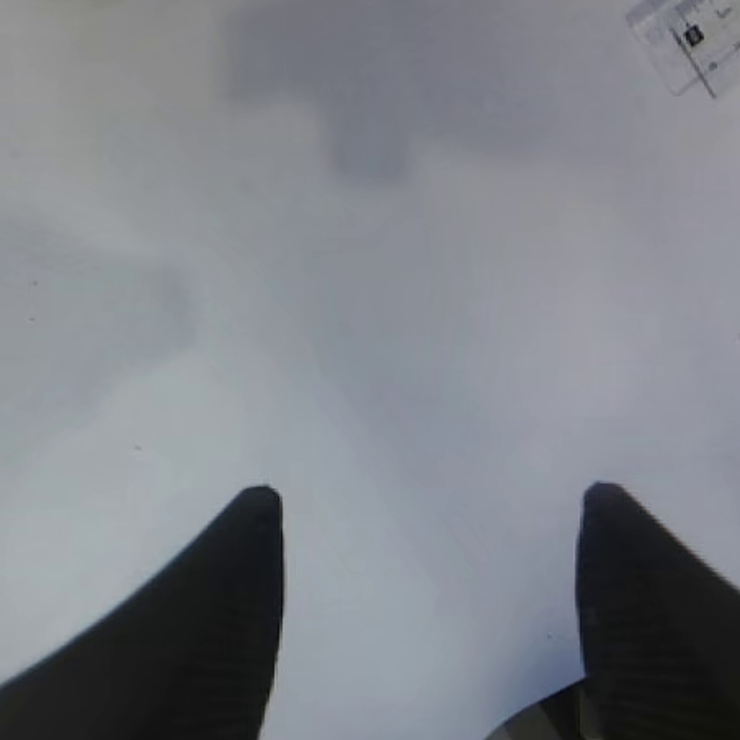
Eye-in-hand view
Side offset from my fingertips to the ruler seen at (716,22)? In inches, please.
The off-center distance of the ruler seen at (716,22) from the gripper centerline is 3.6 inches right.

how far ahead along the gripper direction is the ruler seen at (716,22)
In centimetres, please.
For the fingertips to be even with the ruler seen at (716,22), the arm must advance 17.0 centimetres.

